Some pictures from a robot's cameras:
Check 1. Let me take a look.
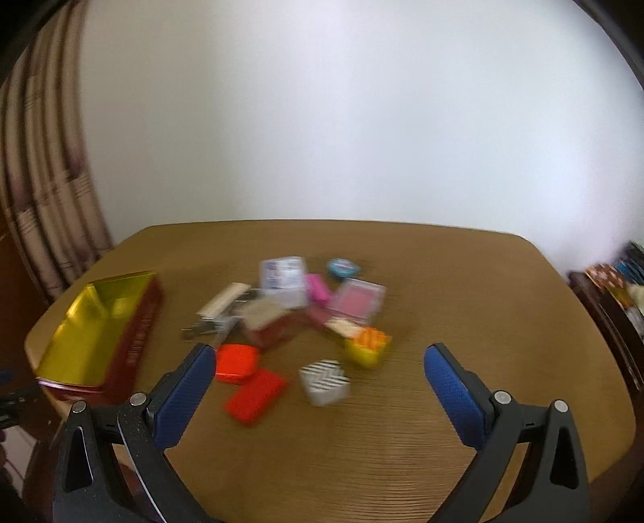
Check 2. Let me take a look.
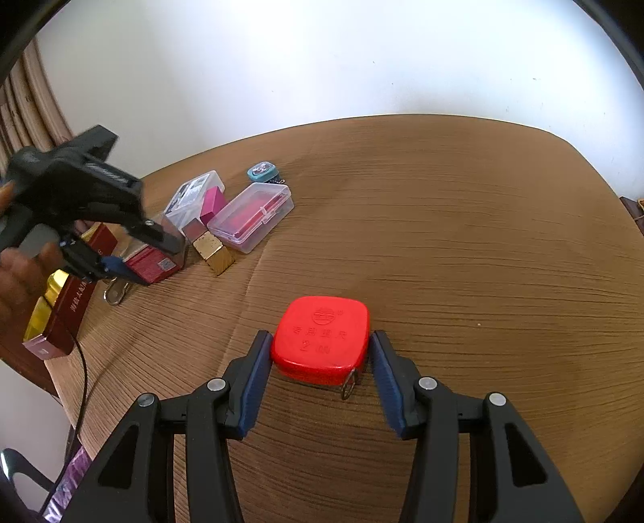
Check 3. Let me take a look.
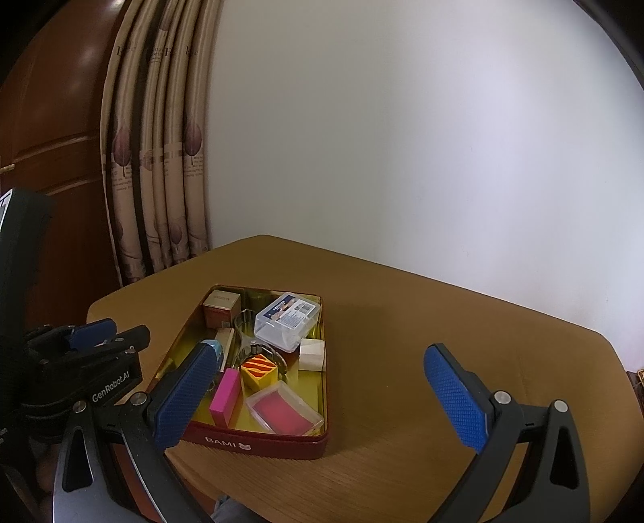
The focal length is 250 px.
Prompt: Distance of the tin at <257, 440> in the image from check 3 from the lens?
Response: 16.5 centimeters.

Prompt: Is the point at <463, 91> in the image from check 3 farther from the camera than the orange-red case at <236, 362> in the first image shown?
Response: Yes.

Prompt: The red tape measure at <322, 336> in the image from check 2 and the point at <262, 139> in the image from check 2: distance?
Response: 47.1 centimeters.

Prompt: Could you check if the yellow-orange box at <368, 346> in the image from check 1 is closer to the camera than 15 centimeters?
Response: No.

